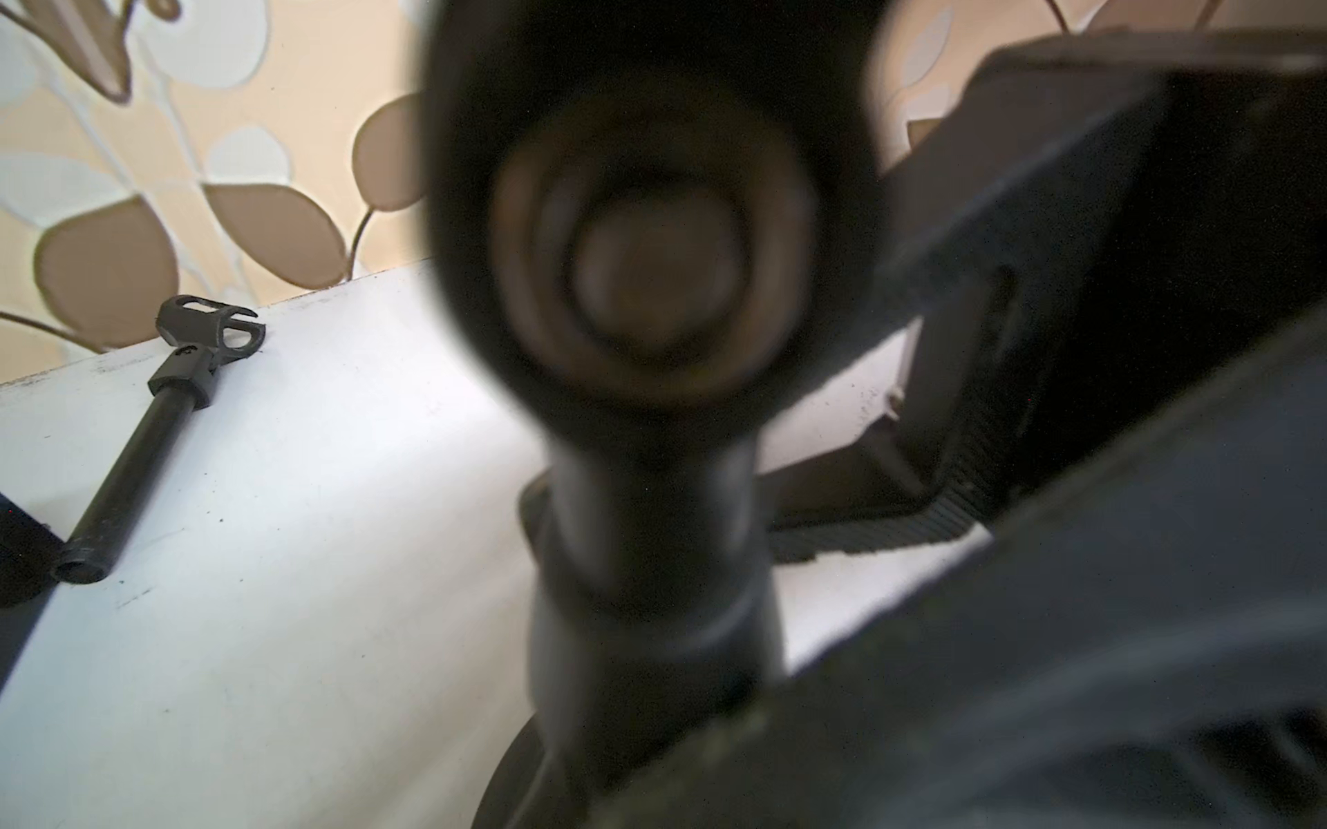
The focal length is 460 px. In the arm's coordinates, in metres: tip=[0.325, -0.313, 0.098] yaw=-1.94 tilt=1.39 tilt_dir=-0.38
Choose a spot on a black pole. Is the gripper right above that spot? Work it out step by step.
Black pole: pixel (159, 430)
Spot straight below the gripper: (653, 813)
Gap right in the image ≈ -0.263 m
Gap up in the image ≈ 0.144 m
Image right, in the arm's axes = (cos(yaw), sin(yaw)) = (cos(-1.94), sin(-1.94)) = (-0.361, -0.933)
Image up, in the arm's axes = (-sin(yaw), cos(yaw)) = (0.933, -0.361)
Move = gap right × image right + gap up × image up = -0.263 × (-0.361, -0.933) + 0.144 × (0.933, -0.361) = (0.229, 0.193) m
Target = tip + move = (0.325, -0.313) + (0.229, 0.193) = (0.554, -0.120) m
Distance to move = √(0.229² + 0.193²) = 0.299 m
Lined up (within 0.02 m)? 0.299 ≥ 0.02, so no
